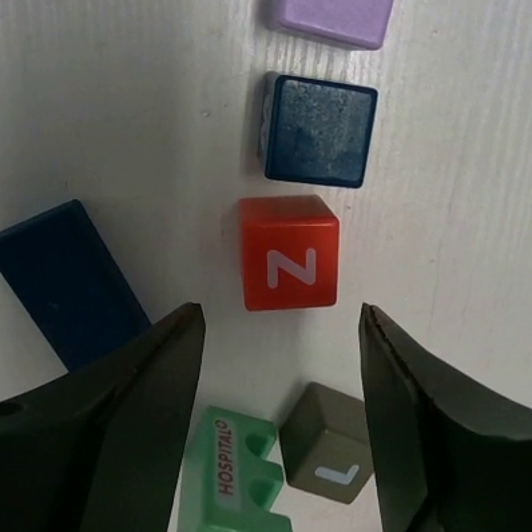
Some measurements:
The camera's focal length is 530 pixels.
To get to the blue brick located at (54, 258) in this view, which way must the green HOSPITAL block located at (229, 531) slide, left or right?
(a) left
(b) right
a
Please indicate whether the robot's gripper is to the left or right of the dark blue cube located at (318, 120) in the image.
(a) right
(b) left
b
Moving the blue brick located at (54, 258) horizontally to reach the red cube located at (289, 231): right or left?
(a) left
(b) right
b
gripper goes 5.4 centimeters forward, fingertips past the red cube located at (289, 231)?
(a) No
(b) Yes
b
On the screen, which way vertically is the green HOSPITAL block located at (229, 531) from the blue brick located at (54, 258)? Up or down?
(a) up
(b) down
b
